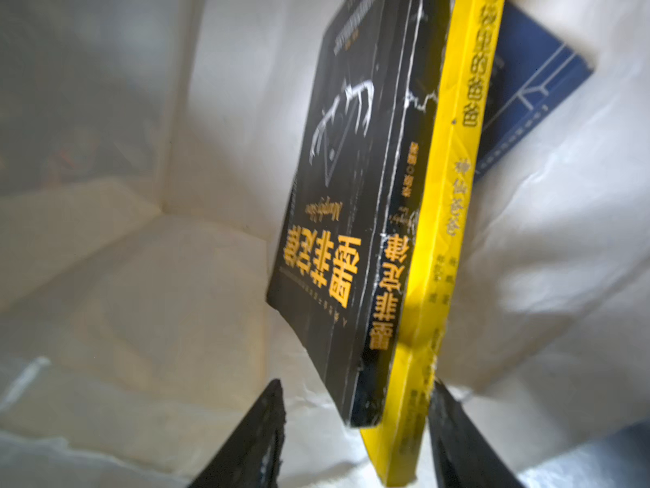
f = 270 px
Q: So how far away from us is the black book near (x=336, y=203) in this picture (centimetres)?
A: It's about 12.7 cm away.
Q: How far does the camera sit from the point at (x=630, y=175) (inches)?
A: It's about 3.2 in away.
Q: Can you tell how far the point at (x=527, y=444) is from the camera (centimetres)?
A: Roughly 10.4 cm from the viewpoint.
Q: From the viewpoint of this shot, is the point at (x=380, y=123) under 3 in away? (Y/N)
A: N.
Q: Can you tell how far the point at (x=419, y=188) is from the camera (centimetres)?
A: Depth: 8.5 cm.
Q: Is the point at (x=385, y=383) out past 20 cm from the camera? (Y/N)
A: N.
